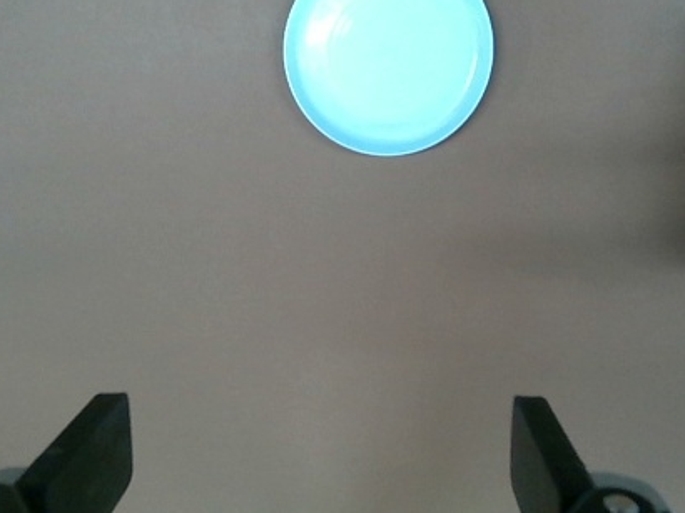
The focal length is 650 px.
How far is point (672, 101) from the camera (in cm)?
57.9
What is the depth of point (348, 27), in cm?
58.1
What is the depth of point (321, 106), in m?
0.60
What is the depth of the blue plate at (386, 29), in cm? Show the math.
Actual size ≈ 18.4 cm
Edges: (284, 49), (492, 49)
Size in the image = 492 − 284 = 208 px
Depth = focal length × actual size / size in the image = 650 × 18.4 / 208 = 57.5 cm
